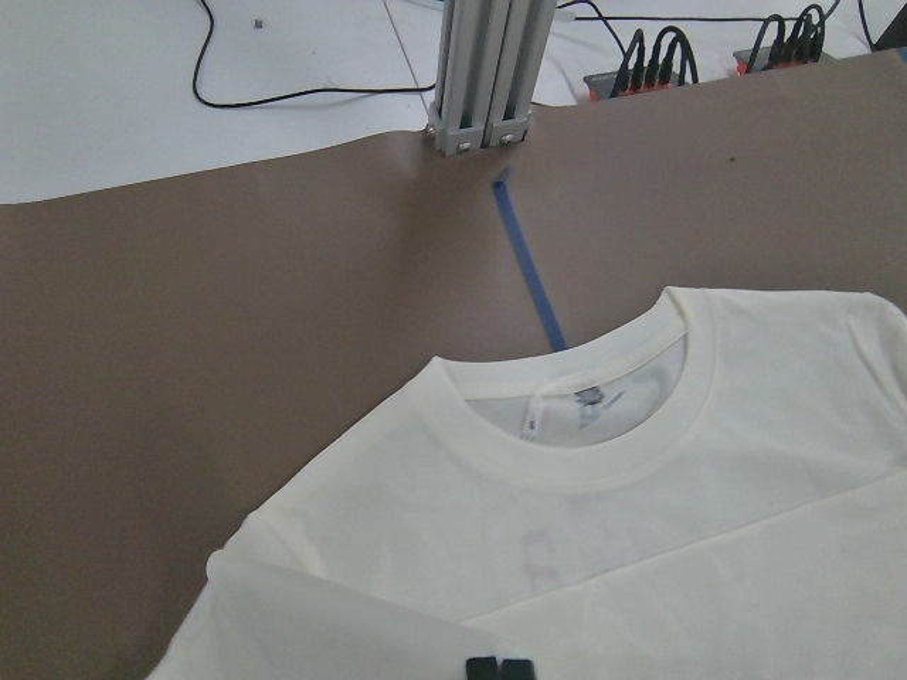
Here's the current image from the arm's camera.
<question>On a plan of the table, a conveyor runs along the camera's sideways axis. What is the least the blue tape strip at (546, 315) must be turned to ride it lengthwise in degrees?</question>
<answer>77</answer>
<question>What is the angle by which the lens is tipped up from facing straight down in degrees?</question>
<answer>27</answer>
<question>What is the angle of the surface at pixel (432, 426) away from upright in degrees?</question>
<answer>89</answer>
